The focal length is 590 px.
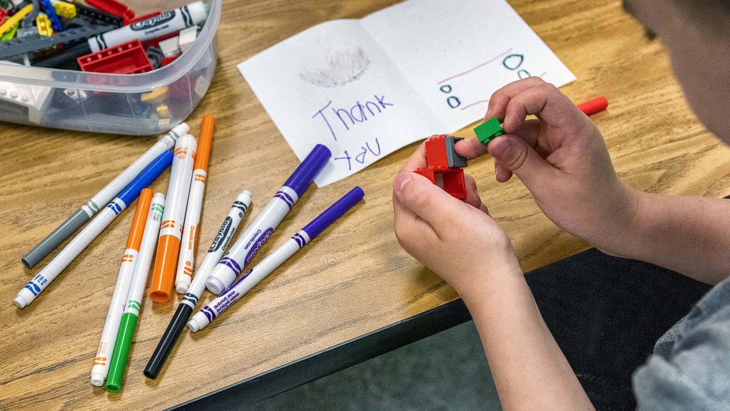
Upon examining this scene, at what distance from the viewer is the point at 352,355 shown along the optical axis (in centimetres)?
55

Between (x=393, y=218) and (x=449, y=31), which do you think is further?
(x=449, y=31)

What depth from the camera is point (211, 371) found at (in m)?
0.51

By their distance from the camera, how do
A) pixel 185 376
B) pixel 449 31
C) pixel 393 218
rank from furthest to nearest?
pixel 449 31 → pixel 393 218 → pixel 185 376

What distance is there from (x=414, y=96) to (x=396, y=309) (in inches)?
11.0

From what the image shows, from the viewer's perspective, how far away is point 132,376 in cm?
50

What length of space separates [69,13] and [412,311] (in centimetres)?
53

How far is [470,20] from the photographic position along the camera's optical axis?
78cm

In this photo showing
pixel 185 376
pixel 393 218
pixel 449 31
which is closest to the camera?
pixel 185 376

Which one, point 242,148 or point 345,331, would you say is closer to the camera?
point 345,331

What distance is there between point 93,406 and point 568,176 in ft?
1.50

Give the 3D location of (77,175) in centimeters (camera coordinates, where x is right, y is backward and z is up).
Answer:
(-31, -63, 3)

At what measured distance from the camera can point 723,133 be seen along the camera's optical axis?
1.35 ft

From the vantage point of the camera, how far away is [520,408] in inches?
18.1

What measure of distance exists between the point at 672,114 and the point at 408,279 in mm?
384

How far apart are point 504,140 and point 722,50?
19 cm

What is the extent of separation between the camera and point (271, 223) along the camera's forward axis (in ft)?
1.92

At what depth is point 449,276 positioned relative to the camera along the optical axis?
524 mm

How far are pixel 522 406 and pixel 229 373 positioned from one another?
0.80 feet

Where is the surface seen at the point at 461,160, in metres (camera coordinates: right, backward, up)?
(0.09, -0.54, 0.04)

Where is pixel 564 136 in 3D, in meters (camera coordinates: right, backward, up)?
(0.18, -0.54, 0.06)

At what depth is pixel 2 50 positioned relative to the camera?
62 cm

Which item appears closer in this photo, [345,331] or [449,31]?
[345,331]
